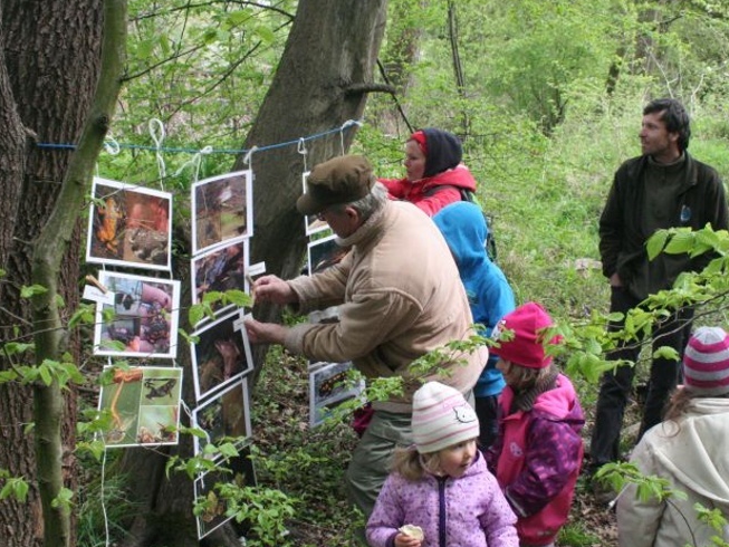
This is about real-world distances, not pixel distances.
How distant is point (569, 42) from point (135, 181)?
40.3ft

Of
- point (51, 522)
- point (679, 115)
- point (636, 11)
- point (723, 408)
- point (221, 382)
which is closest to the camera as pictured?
point (51, 522)

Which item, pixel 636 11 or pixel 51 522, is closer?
pixel 51 522

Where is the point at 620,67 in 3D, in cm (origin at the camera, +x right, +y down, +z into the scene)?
(363, -293, 1284)

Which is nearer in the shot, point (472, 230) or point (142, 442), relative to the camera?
point (142, 442)

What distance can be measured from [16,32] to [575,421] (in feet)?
8.56

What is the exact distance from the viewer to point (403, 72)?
8214 mm

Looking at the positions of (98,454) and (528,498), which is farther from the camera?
(528,498)

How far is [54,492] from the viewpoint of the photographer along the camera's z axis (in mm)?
2110

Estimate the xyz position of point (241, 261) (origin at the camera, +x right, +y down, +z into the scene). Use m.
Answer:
(-0.53, -0.05, 3.91)

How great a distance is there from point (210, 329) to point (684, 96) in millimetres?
12590

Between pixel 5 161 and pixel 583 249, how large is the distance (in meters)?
6.88

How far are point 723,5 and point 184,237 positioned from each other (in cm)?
1080

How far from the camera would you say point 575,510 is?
199 inches

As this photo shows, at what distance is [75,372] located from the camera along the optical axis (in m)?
2.02

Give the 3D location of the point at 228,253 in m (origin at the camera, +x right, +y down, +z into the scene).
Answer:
(-0.57, -0.08, 3.83)

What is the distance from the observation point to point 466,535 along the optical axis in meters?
3.06

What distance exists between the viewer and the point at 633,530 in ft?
10.4

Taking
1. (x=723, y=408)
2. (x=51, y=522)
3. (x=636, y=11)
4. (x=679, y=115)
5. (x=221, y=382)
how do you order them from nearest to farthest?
(x=51, y=522) → (x=723, y=408) → (x=221, y=382) → (x=679, y=115) → (x=636, y=11)

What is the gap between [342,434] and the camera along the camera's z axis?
5.45 m

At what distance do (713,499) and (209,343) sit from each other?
2.04 meters

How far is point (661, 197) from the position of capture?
5034 millimetres

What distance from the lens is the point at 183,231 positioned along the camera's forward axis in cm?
425
